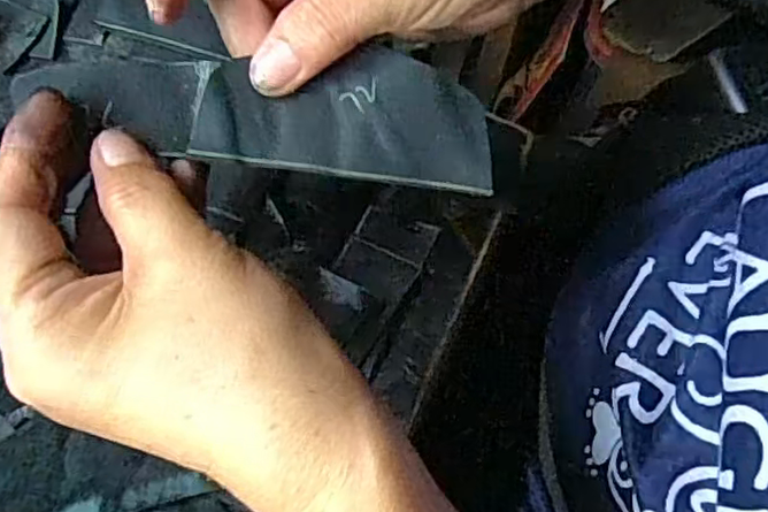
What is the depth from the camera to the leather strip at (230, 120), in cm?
22.1
